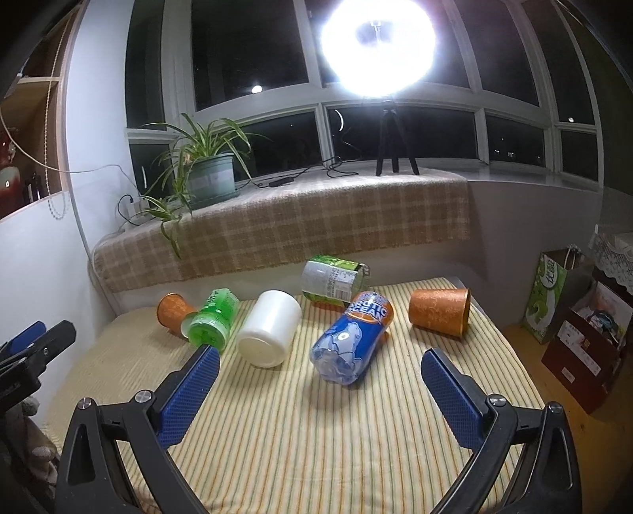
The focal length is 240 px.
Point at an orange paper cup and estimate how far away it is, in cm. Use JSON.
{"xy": [442, 311], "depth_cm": 29.0}
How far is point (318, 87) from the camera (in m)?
0.894
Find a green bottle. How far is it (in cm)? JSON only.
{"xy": [212, 324], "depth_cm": 33.0}
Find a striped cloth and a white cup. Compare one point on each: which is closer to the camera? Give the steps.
Striped cloth: at (280, 439), depth ≈ 21.6 cm
White cup: at (264, 338), depth ≈ 28.9 cm
Compare the depths: 21.6 < 28.9
Answer: striped cloth
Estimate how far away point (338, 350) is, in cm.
25.1
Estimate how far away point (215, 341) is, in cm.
33.8
